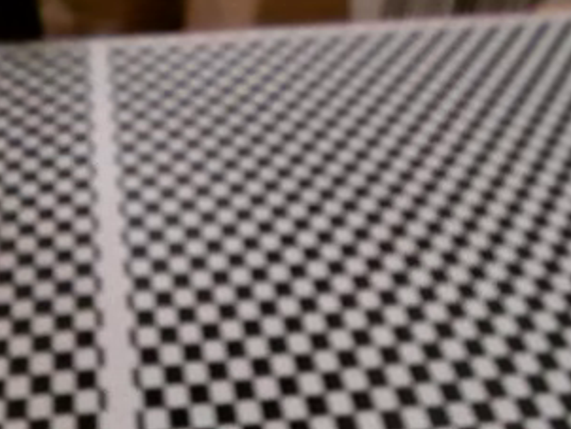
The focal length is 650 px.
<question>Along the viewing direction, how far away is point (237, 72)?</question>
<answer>0.27 metres</answer>
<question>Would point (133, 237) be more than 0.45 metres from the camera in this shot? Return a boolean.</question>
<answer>false</answer>
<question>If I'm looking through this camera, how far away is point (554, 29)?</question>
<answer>0.33 metres</answer>
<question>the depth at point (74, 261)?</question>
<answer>0.21 metres</answer>
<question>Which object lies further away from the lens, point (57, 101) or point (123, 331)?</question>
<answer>point (57, 101)</answer>
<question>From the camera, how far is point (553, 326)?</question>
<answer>0.23 metres</answer>
